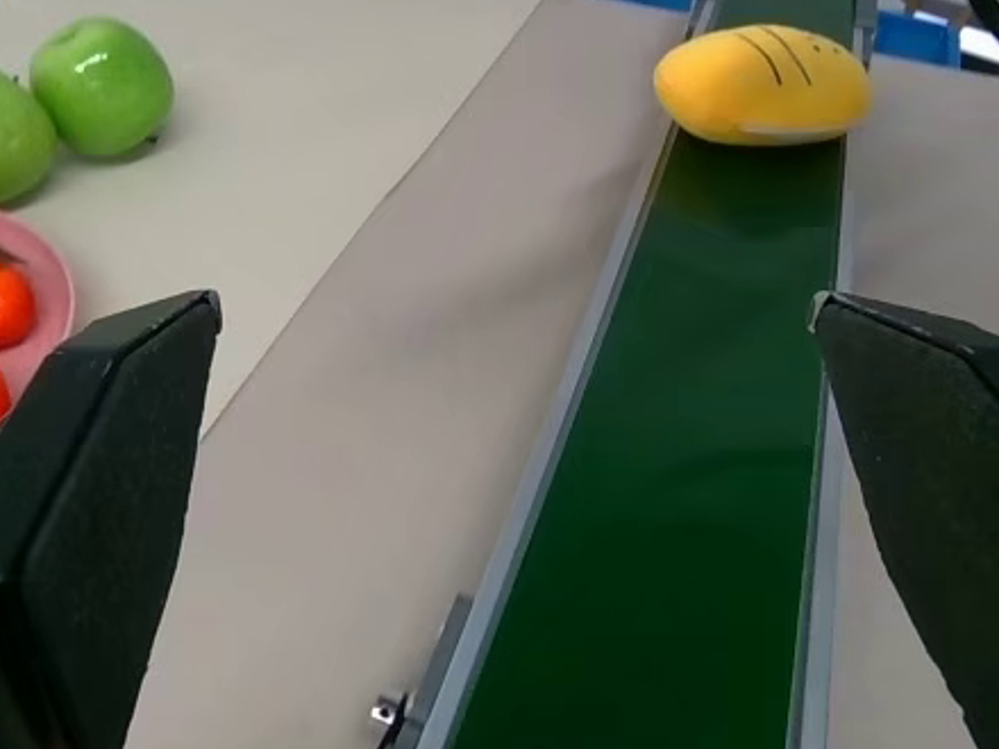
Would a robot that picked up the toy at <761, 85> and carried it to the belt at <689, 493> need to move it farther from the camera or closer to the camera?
Closer
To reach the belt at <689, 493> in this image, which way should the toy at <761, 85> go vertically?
Down
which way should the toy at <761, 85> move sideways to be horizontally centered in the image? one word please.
Left
